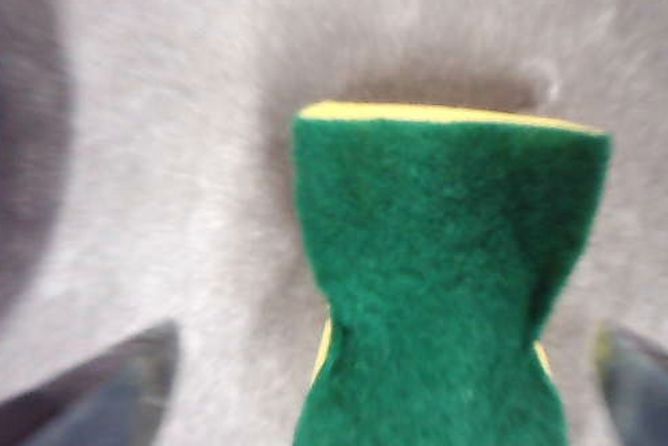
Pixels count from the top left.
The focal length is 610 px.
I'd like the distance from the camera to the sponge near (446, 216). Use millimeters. 128
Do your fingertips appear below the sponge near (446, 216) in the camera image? yes
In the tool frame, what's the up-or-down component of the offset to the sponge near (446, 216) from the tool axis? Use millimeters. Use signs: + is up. +27
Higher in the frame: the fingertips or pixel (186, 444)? the fingertips
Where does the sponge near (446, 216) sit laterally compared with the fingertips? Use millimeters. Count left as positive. -12
